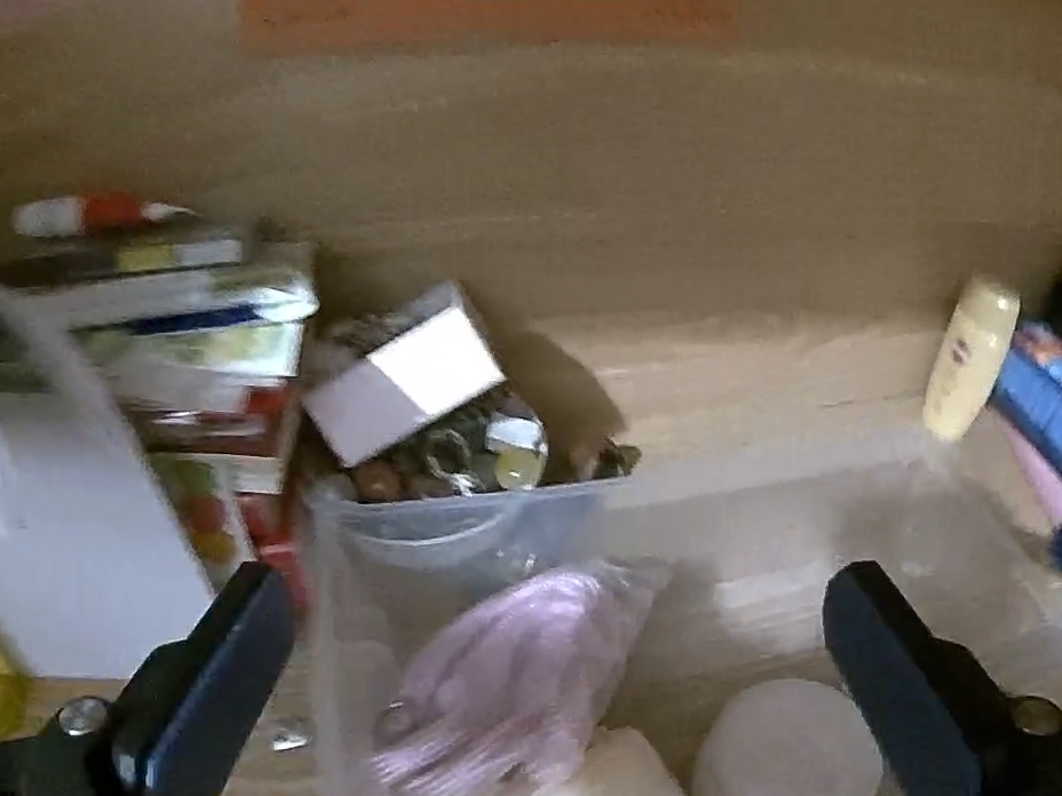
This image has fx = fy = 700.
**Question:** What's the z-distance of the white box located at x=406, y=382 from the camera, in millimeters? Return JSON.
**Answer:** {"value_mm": 255}

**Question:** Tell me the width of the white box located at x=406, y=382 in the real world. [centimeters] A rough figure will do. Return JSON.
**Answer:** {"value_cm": 4}

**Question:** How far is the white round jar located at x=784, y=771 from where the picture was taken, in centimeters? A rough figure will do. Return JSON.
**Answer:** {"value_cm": 20}

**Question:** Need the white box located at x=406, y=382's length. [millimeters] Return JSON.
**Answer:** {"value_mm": 72}

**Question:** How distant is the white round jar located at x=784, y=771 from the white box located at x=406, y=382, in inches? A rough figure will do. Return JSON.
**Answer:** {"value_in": 8}

